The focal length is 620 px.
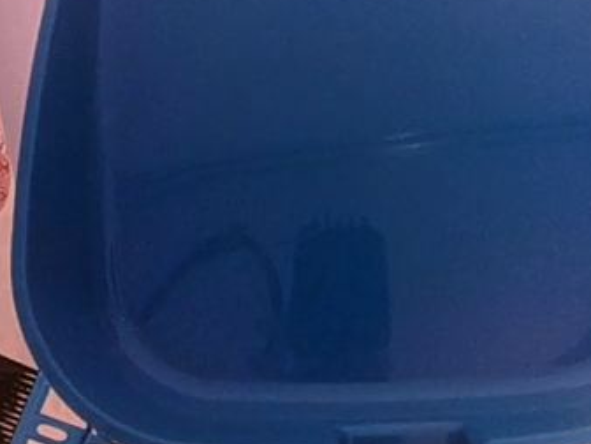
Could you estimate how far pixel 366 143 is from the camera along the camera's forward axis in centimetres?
11.0

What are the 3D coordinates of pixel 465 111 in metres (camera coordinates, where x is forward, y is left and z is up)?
(0.109, -0.031, 0.020)

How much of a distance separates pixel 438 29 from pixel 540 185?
0.04m

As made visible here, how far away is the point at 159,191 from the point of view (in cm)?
11.1

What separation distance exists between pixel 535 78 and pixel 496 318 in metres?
0.04

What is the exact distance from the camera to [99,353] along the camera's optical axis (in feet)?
0.33

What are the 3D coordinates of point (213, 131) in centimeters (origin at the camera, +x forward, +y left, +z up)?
(11.2, 1.5, 1.6)

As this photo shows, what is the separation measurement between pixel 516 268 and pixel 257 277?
46 mm

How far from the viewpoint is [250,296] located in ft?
0.36

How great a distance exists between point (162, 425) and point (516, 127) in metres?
0.08

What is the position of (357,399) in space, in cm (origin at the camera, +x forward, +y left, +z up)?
(10.2, -1.0, -3.0)

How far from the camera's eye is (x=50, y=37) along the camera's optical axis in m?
0.10

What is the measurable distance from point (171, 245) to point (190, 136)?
20 millimetres

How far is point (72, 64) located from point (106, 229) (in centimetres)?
3.0

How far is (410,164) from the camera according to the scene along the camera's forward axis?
109 millimetres

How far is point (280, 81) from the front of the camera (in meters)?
0.11

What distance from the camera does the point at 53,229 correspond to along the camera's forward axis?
9.6cm

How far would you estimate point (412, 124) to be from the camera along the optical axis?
11.0cm
